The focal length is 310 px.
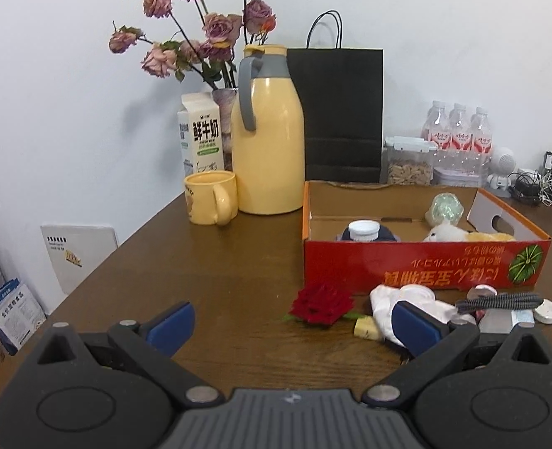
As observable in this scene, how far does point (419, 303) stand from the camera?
281 mm

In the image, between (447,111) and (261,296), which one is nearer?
(261,296)

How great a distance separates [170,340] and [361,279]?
252 mm

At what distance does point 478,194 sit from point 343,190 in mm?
261

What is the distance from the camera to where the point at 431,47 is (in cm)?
62.4

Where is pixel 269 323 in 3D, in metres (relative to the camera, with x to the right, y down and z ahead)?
(-0.007, 0.101, 0.306)

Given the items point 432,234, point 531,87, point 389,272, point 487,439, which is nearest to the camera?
point 487,439

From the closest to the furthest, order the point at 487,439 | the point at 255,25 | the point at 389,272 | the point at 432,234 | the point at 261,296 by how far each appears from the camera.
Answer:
the point at 487,439 < the point at 389,272 < the point at 261,296 < the point at 432,234 < the point at 255,25

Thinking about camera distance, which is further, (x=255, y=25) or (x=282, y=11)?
(x=282, y=11)

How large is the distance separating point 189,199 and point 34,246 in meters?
1.075

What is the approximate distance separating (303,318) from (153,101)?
75.7 cm

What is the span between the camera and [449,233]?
36.8 centimetres

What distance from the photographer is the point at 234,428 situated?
49 millimetres

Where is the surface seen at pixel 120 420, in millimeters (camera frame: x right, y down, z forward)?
(-31, 38, 47)

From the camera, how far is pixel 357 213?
53.5 cm

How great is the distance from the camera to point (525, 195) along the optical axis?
2.120ft

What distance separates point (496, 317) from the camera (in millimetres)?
193

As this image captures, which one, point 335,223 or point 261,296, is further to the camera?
point 335,223

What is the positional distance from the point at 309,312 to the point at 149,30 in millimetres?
850

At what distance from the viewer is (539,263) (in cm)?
29.5

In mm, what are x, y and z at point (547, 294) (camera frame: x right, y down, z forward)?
(362, 94, 288)

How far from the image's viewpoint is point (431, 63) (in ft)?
2.100

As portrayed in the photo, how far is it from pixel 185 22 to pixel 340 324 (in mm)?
813
